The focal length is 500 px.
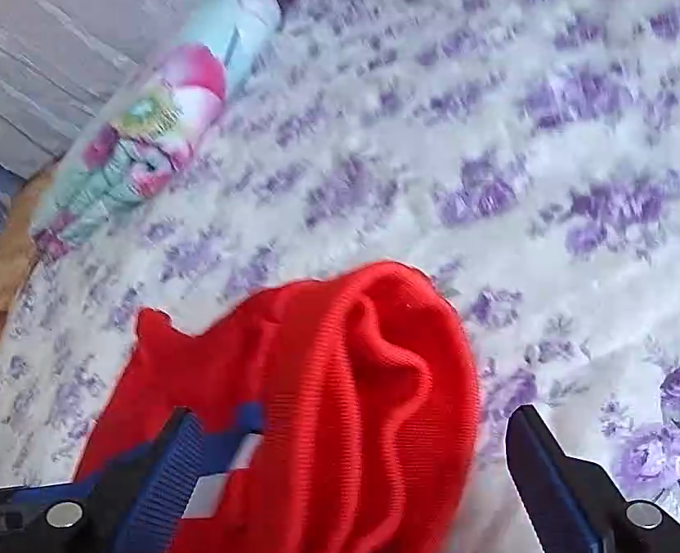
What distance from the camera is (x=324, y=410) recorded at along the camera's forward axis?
0.114 metres

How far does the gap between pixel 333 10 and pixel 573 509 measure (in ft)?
2.400

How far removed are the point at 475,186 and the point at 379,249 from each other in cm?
5.6

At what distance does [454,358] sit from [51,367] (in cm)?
46.8

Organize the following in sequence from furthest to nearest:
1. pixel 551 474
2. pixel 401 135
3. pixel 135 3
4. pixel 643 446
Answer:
pixel 135 3, pixel 401 135, pixel 643 446, pixel 551 474

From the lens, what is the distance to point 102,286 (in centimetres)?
46.9

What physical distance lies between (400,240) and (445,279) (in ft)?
0.146

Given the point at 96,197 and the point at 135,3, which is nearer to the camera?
the point at 96,197

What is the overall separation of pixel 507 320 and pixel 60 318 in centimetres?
54.0

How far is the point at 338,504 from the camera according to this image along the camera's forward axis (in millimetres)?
109

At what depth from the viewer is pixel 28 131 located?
1.037m

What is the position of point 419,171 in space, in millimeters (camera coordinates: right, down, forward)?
(44, -58, 270)

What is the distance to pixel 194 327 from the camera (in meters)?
0.322

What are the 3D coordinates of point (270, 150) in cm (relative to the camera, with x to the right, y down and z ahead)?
(-6.4, -11.7, 45.5)

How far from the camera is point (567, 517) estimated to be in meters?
0.073

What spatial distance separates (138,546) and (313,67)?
573 mm

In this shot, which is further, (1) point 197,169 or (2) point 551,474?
(1) point 197,169

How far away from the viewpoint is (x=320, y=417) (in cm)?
11.4

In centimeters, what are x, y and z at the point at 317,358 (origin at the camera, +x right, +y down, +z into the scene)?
(-0.5, 1.9, 11.4)

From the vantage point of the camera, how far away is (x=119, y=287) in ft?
1.426

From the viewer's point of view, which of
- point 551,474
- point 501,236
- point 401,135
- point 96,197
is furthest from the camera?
point 96,197

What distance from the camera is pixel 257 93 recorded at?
626 mm

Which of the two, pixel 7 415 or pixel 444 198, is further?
pixel 7 415
